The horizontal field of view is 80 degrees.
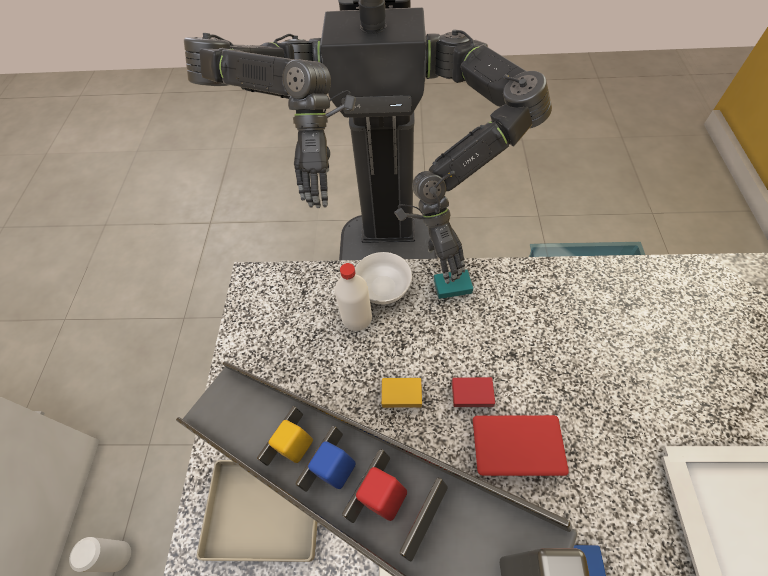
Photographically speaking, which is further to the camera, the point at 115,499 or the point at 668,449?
the point at 115,499

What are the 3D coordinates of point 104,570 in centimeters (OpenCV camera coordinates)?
(-96.5, 97.5, 158.0)

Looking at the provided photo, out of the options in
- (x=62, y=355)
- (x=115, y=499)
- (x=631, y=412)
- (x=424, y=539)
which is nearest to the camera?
(x=424, y=539)

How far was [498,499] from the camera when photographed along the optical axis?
51.4 cm

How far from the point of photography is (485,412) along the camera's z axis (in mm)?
1016

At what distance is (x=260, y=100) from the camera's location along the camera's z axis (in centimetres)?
311.4

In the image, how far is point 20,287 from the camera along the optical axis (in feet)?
7.767

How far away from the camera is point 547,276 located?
1198 millimetres

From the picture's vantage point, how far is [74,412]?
6.548 ft

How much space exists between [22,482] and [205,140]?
211.1cm

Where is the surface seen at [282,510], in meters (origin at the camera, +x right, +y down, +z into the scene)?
(-0.205, 0.449, 0.925)

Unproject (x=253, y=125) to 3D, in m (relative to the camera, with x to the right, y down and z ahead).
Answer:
(-0.849, -1.057, 2.976)

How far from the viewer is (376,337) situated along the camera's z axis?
1126 millimetres

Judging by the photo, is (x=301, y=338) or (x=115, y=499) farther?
(x=115, y=499)

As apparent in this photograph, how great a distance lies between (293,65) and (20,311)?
7.443 ft

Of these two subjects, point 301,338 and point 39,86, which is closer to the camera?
point 301,338

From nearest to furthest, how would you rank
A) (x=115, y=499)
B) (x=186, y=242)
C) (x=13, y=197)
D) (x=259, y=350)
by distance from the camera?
1. (x=259, y=350)
2. (x=115, y=499)
3. (x=186, y=242)
4. (x=13, y=197)

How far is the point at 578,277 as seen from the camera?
1.192m

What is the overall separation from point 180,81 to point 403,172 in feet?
7.849

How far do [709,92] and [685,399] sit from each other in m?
2.840

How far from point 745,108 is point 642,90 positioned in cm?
64.4

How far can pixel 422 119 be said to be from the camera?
2.933 m

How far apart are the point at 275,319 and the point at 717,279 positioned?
1133 mm
